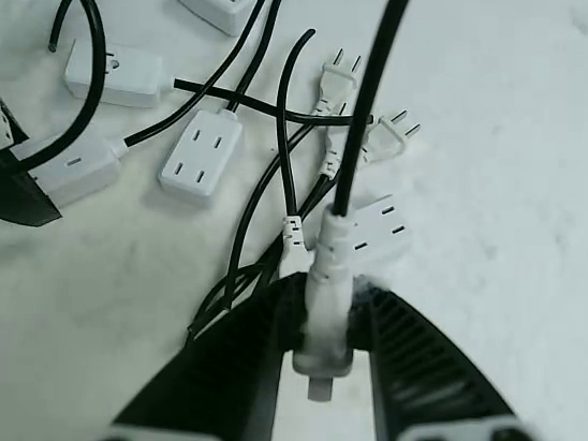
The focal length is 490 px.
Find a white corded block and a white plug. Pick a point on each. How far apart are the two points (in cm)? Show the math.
White corded block: at (136, 77), depth ≈ 28.1 cm
White plug: at (199, 158), depth ≈ 25.4 cm
Difference in the image plane ≈ 6.6 cm
Depth difference = 28.1 − 25.4 = 2.7 cm
Distance = √(difference in the image plane² + depth difference²) = √(6.6² + 2.7²) = 7.1 cm
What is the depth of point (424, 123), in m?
0.303
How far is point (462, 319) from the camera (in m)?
0.256
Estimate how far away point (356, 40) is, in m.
0.322
